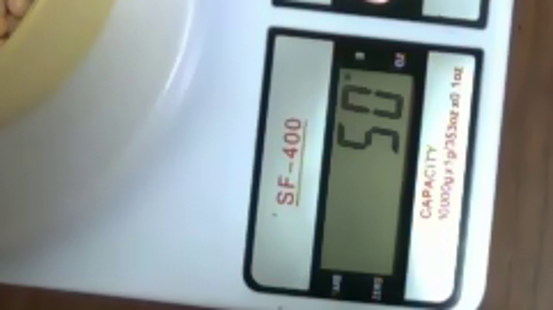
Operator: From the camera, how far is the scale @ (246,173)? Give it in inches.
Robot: 7.6 in
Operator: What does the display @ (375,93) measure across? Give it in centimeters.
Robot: 2.0 cm
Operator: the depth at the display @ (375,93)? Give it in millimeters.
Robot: 196 mm
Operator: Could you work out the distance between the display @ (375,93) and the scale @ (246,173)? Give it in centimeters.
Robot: 4.0 cm
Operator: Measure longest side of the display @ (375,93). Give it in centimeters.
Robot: 5.2 cm
